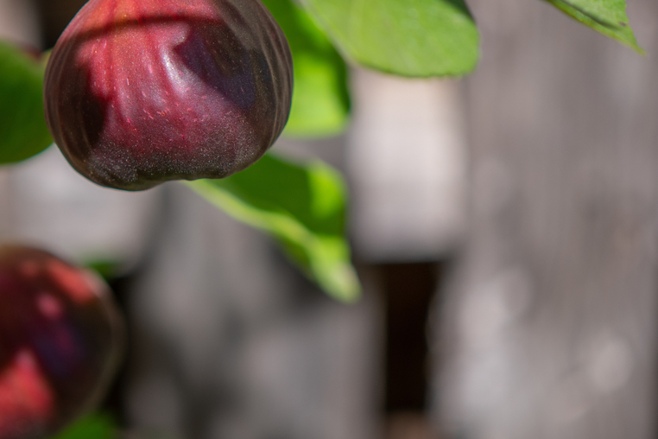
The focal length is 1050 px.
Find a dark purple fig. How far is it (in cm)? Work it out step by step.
Location: (166, 73)
Endpoints: (54, 49), (290, 101)
Size in pixels = sqrt((290 - 54)**2 + (101 - 49)**2) = 242 px
Physical size ~ 4.2 cm
Depth = focal length * physical size / size in pixels = 1050 * 4.2 / 242 = 18.2 cm
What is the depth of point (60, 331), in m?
0.253
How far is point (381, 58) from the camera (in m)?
0.204
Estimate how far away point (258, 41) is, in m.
0.183
